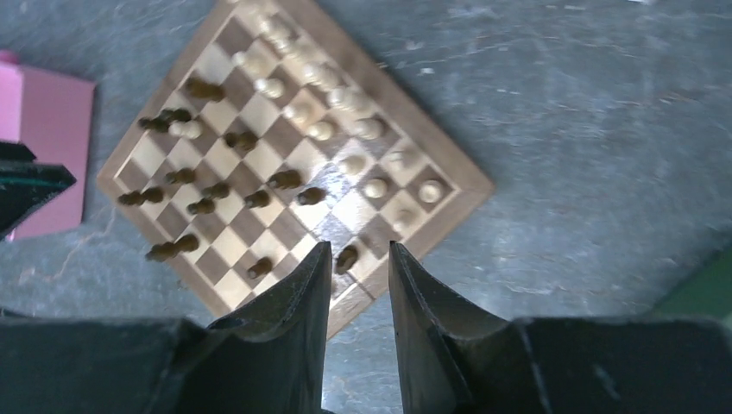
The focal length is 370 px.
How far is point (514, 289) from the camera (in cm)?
32.8
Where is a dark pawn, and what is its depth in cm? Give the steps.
Position in the image: (346, 259)
Opposite edges: (336, 273), (355, 247)
Apparent size = sqrt((355 - 336)^2 + (273 - 247)^2) = 32 px
Real size ≈ 2.8 cm
Distance from the camera = focal length * real size / apparent size = 370 * 2.8 / 32 = 32.4 cm
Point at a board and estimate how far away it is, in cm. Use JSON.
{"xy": [275, 232], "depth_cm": 34.7}
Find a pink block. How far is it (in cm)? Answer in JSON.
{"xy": [47, 99], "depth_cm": 35.8}
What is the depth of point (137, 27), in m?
0.380
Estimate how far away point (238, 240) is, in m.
0.358
